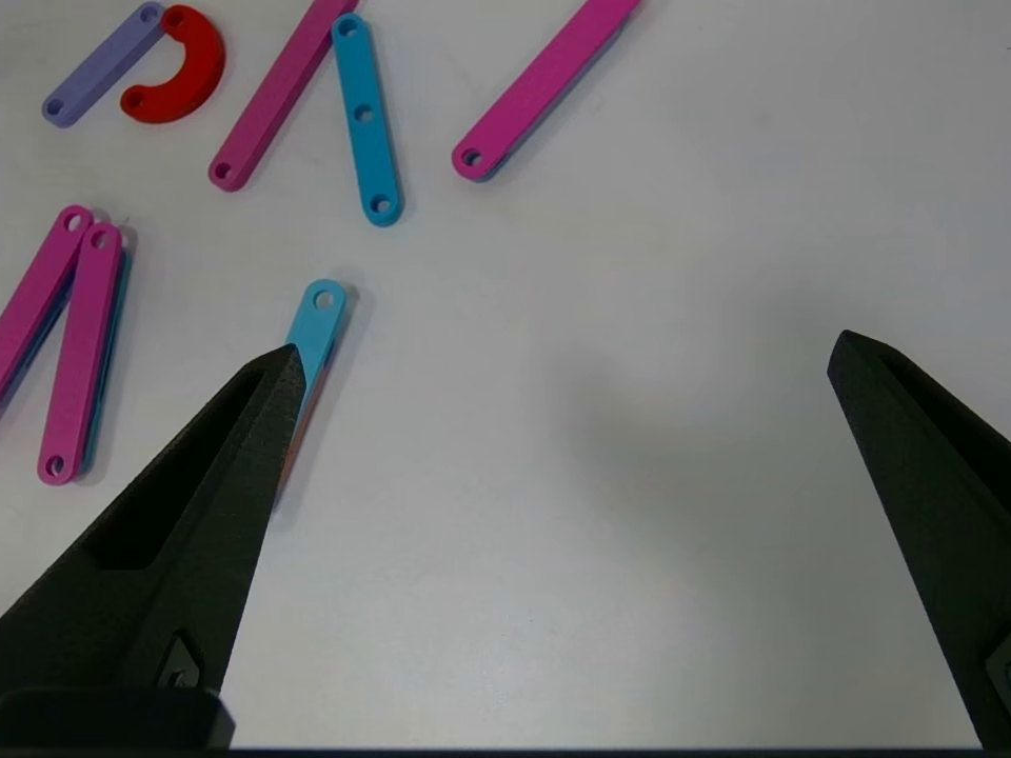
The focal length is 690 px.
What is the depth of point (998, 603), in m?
0.080
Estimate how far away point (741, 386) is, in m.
0.289
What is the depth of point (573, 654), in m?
0.275
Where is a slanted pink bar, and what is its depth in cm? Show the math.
Position in the image: (100, 254)
Edges: (56, 484), (108, 223)
Apparent size = sqrt((108 - 56)**2 + (484 - 223)**2) = 266 px
Real size ~ 12.9 cm
Distance from the camera = focal length * real size / apparent size = 690 * 12.9 / 266 = 33.5 cm
